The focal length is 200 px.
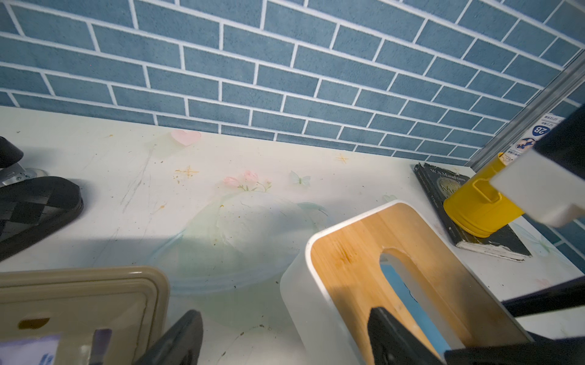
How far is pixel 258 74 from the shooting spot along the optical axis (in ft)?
1.255

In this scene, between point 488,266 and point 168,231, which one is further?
point 488,266

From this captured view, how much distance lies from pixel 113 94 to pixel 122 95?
1.4cm

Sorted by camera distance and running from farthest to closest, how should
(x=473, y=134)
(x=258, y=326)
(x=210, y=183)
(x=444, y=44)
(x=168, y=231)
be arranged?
(x=473, y=134) > (x=444, y=44) > (x=210, y=183) > (x=168, y=231) > (x=258, y=326)

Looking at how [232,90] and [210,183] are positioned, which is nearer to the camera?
[210,183]

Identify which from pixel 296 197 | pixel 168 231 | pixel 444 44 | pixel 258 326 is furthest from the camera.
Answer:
pixel 444 44

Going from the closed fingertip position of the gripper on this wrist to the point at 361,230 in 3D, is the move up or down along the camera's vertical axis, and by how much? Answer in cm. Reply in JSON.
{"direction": "up", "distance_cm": 2.9}

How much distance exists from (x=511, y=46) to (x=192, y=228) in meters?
0.676

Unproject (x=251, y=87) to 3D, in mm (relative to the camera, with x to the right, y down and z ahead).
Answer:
(-66, -196, 395)

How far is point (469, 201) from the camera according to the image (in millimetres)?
368

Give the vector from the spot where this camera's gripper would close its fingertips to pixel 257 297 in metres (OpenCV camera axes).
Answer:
(-0.033, 0.060, 0.141)

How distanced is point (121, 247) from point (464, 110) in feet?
2.423

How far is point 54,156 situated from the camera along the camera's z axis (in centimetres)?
28.9

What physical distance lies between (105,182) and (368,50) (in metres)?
0.475

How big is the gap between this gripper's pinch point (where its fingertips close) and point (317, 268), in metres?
0.025

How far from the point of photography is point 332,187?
399 millimetres

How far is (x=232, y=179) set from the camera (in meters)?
0.345

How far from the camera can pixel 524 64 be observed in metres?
0.447

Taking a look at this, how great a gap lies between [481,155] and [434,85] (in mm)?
337

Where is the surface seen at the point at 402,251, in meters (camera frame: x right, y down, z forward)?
(0.078, 0.035, 0.137)

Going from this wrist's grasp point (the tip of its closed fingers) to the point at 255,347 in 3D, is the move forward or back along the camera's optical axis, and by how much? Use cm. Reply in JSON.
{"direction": "forward", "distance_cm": 10.9}

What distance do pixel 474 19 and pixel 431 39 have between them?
72 millimetres

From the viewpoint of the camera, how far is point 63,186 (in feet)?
0.757

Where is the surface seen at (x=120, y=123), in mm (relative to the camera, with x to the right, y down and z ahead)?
(-296, -121, 367)

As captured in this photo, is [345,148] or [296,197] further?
[345,148]

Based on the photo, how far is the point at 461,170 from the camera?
60.4 cm

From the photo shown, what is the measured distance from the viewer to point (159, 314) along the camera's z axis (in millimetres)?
125
